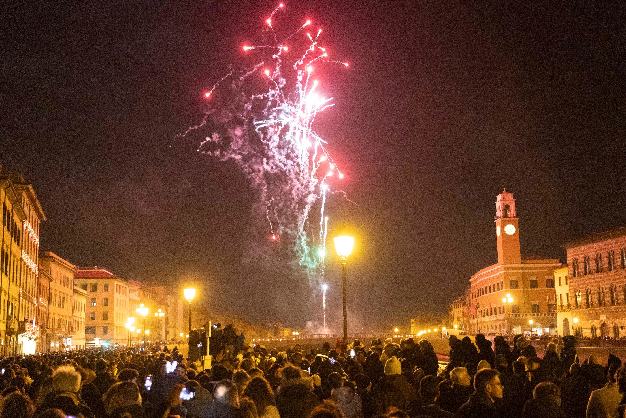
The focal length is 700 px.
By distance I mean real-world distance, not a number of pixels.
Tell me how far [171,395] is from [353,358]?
760 cm

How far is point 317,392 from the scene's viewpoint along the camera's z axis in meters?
9.83

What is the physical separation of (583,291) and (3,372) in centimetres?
7485

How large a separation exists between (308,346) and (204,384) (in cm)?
5848

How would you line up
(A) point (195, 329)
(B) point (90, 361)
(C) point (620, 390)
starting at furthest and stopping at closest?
(A) point (195, 329)
(B) point (90, 361)
(C) point (620, 390)

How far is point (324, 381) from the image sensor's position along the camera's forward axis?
11.0 meters

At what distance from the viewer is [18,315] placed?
169 ft

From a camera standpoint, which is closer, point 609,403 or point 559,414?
point 559,414

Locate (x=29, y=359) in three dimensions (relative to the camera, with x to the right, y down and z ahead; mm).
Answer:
(-9025, 4783, 22486)

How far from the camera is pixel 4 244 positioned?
44.9 metres

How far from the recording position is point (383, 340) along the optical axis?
219 feet

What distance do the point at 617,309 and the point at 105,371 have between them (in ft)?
226

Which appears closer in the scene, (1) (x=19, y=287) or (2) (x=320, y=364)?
(2) (x=320, y=364)

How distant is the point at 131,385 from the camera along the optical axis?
264 inches

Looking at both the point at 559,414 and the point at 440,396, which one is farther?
the point at 440,396

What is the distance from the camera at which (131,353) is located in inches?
1129

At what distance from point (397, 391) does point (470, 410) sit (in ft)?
7.79

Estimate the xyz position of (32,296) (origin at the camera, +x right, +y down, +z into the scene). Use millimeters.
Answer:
(-24254, 7574, 61141)

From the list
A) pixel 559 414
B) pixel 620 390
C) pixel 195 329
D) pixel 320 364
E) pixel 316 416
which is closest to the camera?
pixel 316 416

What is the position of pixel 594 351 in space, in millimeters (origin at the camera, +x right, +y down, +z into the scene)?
(15856, 7986, 39160)

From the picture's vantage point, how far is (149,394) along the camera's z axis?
9.95 meters

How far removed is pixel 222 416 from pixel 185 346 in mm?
46856

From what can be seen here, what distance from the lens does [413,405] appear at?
7577 mm
